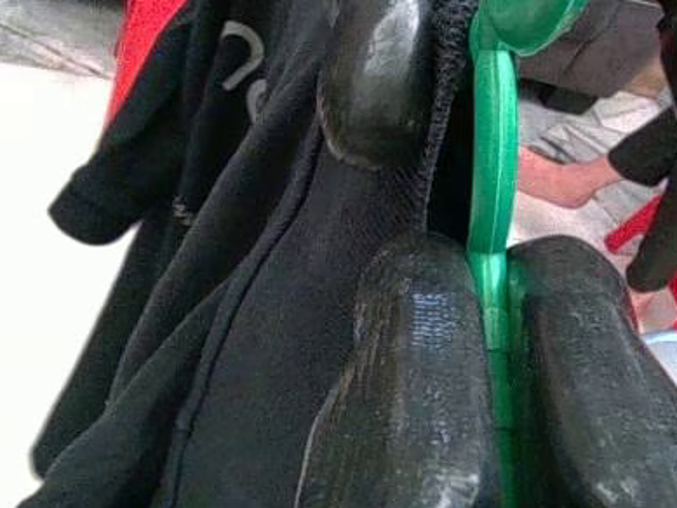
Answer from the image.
The camera is separated from the point at (601,406) by 6 cm.
In this image, the depth of the point at (385,280) is roughly 8 cm.
Of the two, the point at (37,378) and the point at (430,383), the farther is the point at (37,378).
